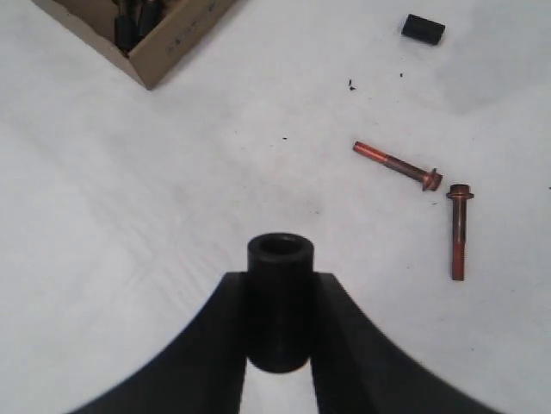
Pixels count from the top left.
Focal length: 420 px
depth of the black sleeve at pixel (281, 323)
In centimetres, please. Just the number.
10.6

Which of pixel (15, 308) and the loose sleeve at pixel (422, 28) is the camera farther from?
loose sleeve at pixel (422, 28)

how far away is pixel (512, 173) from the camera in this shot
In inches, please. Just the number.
13.7

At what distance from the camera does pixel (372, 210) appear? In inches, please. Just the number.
13.4

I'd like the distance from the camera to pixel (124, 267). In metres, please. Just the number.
0.330

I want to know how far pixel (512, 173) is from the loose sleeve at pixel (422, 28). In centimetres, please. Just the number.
14.4

